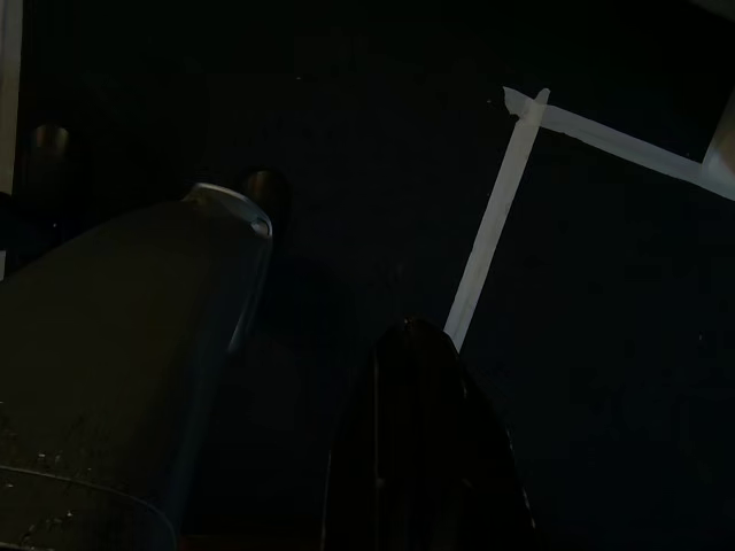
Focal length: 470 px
Which lies at the greater depth: the spot at (498, 336) or the spot at (253, 17)?
That would be the spot at (498, 336).
How far is the spot at (645, 108) from me, looking through this camera (centimetres)? No need to be exact.
Looks like 64 centimeters.
Along the viewing direction, how far away is the spot at (350, 293) (centimetres)? No need to be exact.
Around 64 centimeters.
How far away does the spot at (504, 125) sit from the point where this was shot (centimetres)? No need to be exact.
62 centimeters or so.
Can you estimate how far the spot at (353, 178) is from the spot at (103, 103) (centimetres)? No need to be exact.
I get 32 centimeters.
Please tell me the depth of the spot at (353, 178) as seen from the camera. In centimetres, please. No need to be exact.
That's 62 centimeters.
Tell me the distance from the viewpoint to the spot at (103, 103). In centimetres, please. No need to be exact.
I'd say 57 centimeters.
